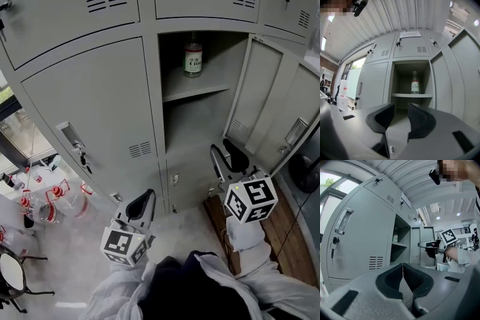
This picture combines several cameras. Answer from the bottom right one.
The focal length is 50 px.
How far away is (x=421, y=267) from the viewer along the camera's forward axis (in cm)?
7.9

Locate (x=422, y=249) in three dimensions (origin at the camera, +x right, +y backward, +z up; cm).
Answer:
(21.8, -42.5, -8.9)

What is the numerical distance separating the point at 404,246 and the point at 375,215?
0.413 m

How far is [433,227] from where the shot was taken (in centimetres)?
43.3

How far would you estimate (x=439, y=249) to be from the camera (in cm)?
15.9

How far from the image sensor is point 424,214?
4.114 metres

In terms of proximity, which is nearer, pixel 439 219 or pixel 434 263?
pixel 434 263

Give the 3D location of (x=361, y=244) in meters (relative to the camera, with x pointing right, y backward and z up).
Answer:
(-0.155, -0.157, -0.019)

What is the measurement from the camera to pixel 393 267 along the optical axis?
0.089 metres

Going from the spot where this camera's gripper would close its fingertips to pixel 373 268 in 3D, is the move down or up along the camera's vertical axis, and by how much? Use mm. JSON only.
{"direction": "down", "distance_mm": 80}

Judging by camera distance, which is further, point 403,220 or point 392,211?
point 403,220

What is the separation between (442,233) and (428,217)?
18.504ft

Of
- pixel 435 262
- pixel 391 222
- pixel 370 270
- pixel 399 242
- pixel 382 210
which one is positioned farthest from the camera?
pixel 399 242

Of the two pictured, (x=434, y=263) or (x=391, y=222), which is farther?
(x=434, y=263)

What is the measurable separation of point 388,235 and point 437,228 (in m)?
6.033

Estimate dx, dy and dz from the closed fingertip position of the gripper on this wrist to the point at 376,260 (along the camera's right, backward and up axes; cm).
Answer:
(-12.2, -8.8, -4.1)

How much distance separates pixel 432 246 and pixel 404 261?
14.81 inches

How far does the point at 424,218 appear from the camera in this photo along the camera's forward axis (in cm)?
442.1

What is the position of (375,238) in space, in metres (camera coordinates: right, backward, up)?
(-0.117, -0.207, 0.008)

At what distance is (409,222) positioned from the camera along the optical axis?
506 millimetres

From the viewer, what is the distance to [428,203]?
1.189 m

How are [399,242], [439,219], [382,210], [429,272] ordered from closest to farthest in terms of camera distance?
[429,272]
[382,210]
[399,242]
[439,219]

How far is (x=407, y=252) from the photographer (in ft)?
1.597

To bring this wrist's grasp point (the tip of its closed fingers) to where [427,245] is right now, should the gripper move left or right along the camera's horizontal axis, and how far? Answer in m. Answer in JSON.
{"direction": "right", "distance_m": 0.121}

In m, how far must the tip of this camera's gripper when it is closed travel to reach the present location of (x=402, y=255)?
0.428

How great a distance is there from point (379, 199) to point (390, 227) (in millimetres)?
198

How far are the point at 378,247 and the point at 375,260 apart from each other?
6.4 centimetres
